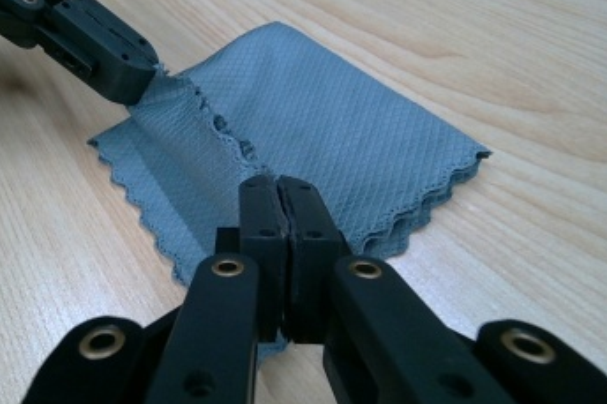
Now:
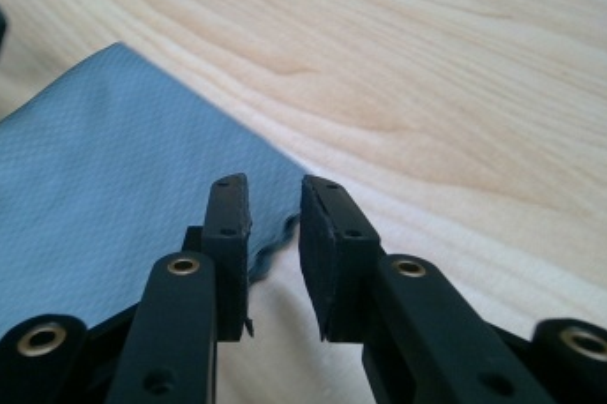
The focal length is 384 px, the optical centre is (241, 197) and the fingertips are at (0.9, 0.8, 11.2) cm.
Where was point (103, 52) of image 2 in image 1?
[265, 26]
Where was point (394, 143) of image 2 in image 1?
[551, 124]
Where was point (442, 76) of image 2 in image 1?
[601, 64]
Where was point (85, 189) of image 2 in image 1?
[253, 136]
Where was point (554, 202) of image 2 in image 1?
out of view
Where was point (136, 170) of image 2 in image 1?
[299, 123]
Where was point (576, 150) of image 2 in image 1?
out of view
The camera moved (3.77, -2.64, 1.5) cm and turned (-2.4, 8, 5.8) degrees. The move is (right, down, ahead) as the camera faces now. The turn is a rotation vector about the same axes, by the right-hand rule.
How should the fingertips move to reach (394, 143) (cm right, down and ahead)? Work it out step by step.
In image 1: (551, 124)
Lens distortion: small
With the camera's turn undone = (551, 124) rotated by (2.4, -8, -5.8) degrees = (465, 89)
Parallax in x = 465 − 394 = 71 px
Pixels from centre = 465 − 241 = 224 px
Depth = (focal length × move right − pixels from centre × move ahead) / parallax = (384 × 3.77 − 224 × 1.5) / 71 = (1447.68 − 336) / 71 = 1111.68 / 71 = 15.7 cm
Right of the camera = (x − centre x) × depth / focal length = (394 − 241) × 15.7 / 384 = 6.3 cm
Down from the camera = (y − centre y) × depth / focal length = (143 − 197) × 15.7 / 384 = -2.2 cm
Offset = (right, down, depth) − fingertips = (6.3, -2.2, 15.7) − (0.9, 0.8, 11.2) = (5.4, -3.0, 4.5) cm
Would the fingertips close on that exact spot? no
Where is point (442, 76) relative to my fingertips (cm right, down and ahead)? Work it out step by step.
In image 1: (601, 64)
Lens distortion: small
With the camera's turn undone = (601, 64) rotated by (2.4, -8, -5.8) degrees = (502, 31)
Parallax in x = 502 − 442 = 60 px
Pixels from centre = 502 − 241 = 261 px
Depth = (focal length × move right − pixels from centre × move ahead) / parallax = (384 × 3.77 − 261 × 1.5) / 60 = (1447.68 − 391.5) / 60 = 1056.18 / 60 = 17.6 cm
Right of the camera = (x − centre x) × depth / focal length = (442 − 241) × 17.6 / 384 = 9.2 cm
Down from the camera = (y − centre y) × depth / focal length = (76 − 197) × 17.6 / 384 = -5.5 cm
Offset = (right, down, depth) − fingertips = (9.2, -5.5, 17.6) − (0.9, 0.8, 11.2) = (8.3, -6.3, 6.4) cm
Would the fingertips close on that exact spot? no
